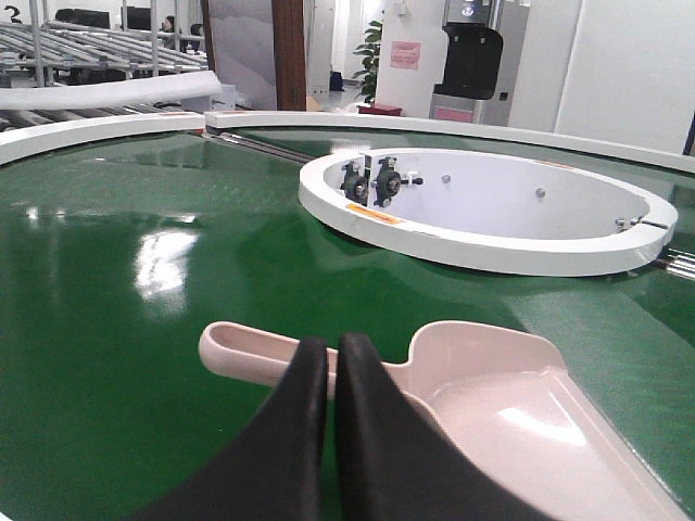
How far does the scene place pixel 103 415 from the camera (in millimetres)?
359

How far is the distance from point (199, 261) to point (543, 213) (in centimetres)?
78.9

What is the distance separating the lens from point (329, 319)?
50.5cm

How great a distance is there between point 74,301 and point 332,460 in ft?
0.981

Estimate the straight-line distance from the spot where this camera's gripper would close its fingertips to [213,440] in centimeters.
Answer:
25.7

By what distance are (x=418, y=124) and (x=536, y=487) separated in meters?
1.522

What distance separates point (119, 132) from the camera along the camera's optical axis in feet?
3.892

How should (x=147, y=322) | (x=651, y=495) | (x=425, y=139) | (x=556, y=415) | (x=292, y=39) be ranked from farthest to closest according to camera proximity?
1. (x=292, y=39)
2. (x=425, y=139)
3. (x=147, y=322)
4. (x=556, y=415)
5. (x=651, y=495)

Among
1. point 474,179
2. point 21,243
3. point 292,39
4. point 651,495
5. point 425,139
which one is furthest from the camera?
point 292,39

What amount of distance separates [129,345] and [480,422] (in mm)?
275

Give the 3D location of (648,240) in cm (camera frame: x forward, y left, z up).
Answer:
(69.2, -40.4, -0.6)

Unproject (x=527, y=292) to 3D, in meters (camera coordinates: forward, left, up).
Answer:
(0.596, -0.215, -0.062)

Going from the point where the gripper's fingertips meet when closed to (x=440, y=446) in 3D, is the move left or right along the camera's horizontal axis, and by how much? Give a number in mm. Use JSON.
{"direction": "right", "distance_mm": 18}

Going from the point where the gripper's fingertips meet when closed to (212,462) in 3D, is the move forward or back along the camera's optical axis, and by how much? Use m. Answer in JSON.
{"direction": "back", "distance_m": 0.045}

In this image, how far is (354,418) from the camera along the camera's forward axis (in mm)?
90

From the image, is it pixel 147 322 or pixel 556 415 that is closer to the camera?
pixel 556 415

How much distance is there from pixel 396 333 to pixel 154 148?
832mm

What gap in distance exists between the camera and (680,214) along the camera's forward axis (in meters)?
0.995

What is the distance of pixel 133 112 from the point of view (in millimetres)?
1687

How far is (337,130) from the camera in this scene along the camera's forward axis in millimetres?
1625

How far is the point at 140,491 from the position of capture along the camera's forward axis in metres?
0.303

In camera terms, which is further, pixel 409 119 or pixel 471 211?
pixel 409 119

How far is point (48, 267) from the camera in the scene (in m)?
0.558

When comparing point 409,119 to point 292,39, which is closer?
point 409,119

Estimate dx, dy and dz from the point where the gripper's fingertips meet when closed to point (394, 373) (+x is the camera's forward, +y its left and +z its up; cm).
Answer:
(19.1, -3.6, -5.0)

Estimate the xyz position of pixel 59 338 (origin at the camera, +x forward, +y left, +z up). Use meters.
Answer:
(0.438, 0.220, -0.082)

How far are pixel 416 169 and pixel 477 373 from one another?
2.571ft
